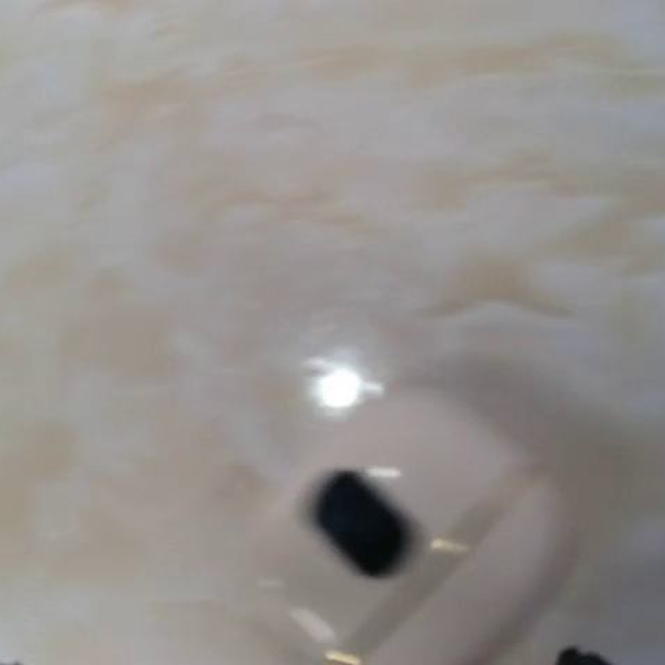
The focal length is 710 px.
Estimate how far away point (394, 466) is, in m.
0.14
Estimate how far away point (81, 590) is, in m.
0.15
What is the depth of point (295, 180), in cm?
15.7
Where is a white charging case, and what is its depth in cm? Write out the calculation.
Position in the image: (450, 522)
Edges: (297, 470), (513, 637)
Size in pixels = √((513 − 297)² + (637 − 470)²) = 273 px
Physical size ≈ 5.2 cm
Distance from the camera = focal length × physical size / size in pixels = 710 × 5.2 / 273 = 13.5 cm
